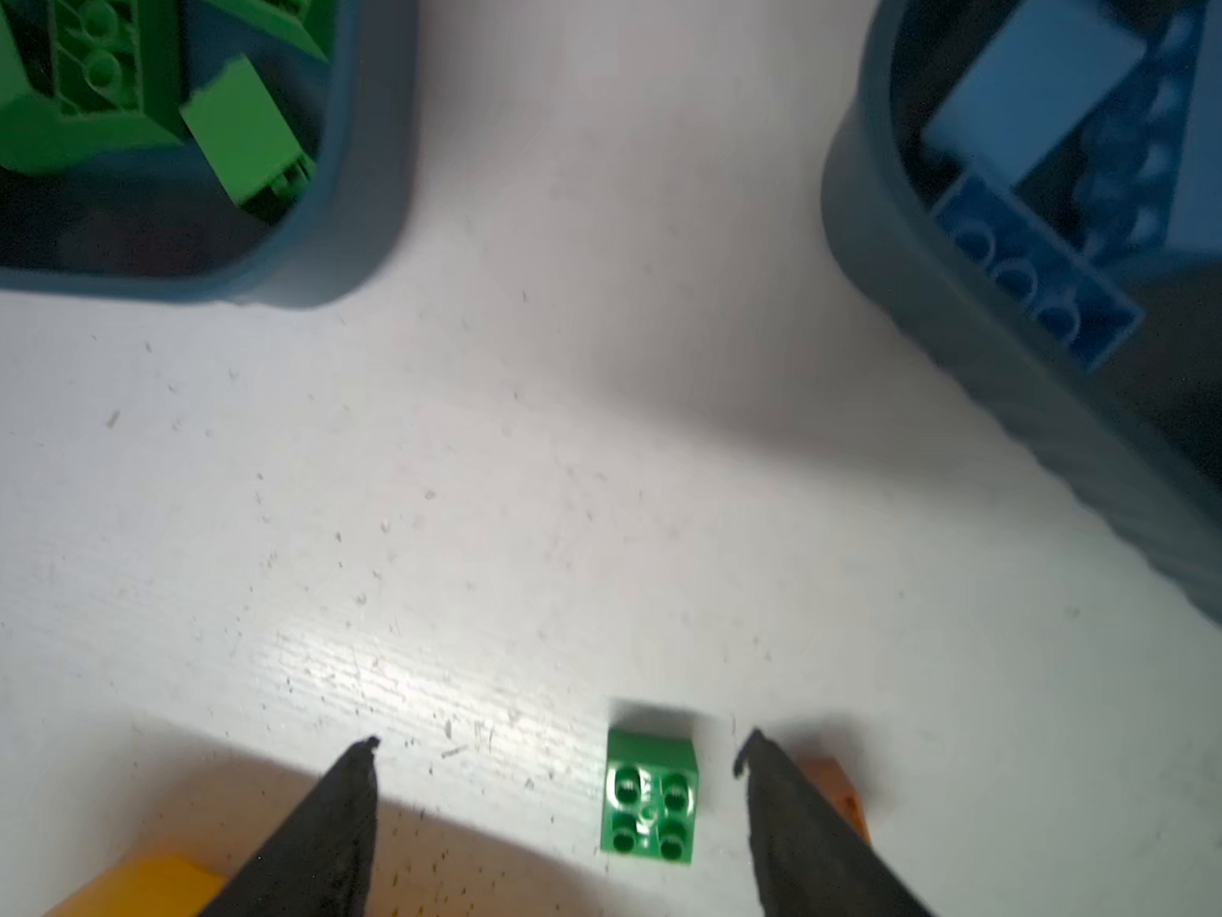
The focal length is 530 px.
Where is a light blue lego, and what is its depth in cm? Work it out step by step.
Position in the image: (1057, 57)
Edge pixels: (982, 51), (1075, 126)
Apparent span = √((1075 - 982)² + (126 - 51)²) = 119 px
Actual span ≈ 3.2 cm
Distance = focal length · actual span / apparent span = 530 · 3.2 / 119 = 14.3 cm
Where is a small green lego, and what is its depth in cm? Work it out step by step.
Position in the image: (653, 766)
Edge pixels: (605, 793), (697, 800)
Apparent span = √((697 - 605)² + (800 - 793)²) = 92 px
Actual span ≈ 3.1 cm
Distance = focal length · actual span / apparent span = 530 · 3.1 / 92 = 17.9 cm
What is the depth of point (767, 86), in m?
0.185
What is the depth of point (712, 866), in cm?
20.0
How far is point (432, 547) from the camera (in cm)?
20.6
